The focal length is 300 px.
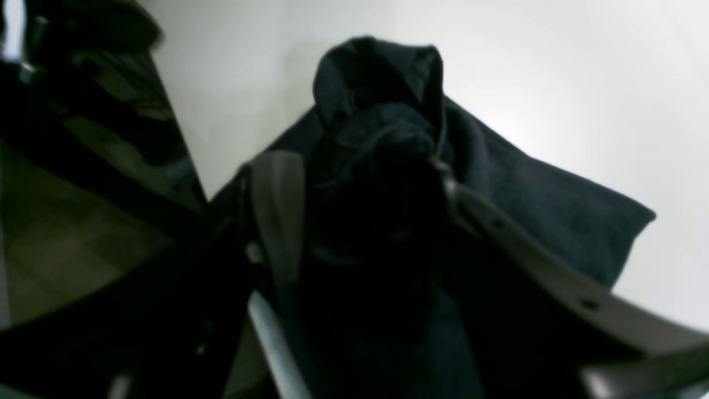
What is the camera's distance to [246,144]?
22.8 cm

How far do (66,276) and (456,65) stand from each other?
4.769 feet

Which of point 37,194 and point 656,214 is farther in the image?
point 37,194

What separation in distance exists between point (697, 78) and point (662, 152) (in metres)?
0.074

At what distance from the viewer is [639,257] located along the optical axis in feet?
0.568

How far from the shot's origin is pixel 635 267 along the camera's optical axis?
17.1 centimetres

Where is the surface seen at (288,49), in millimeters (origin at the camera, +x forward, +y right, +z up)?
(256, -56, 127)

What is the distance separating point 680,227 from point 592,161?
61 mm

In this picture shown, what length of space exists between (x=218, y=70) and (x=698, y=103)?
1.183ft

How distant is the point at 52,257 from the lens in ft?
3.634

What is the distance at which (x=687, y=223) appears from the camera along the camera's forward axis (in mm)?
180

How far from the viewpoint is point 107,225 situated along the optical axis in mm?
1130

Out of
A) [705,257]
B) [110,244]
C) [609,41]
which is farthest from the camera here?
[110,244]

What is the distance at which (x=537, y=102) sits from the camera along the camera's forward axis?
0.711ft

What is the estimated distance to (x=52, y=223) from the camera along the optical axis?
1.153 meters

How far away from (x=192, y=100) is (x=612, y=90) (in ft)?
1.050

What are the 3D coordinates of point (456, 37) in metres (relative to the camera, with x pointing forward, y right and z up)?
(0.244, 0.081, 0.131)

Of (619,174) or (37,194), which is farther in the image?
(37,194)

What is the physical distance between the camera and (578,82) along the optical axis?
22.0 centimetres

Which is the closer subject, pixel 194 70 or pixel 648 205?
pixel 648 205

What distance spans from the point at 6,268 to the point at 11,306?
15.2 centimetres

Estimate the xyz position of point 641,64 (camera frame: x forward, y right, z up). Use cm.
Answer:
(22.1, 21.1, 10.1)

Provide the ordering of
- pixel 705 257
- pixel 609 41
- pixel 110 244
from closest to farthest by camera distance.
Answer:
pixel 705 257, pixel 609 41, pixel 110 244
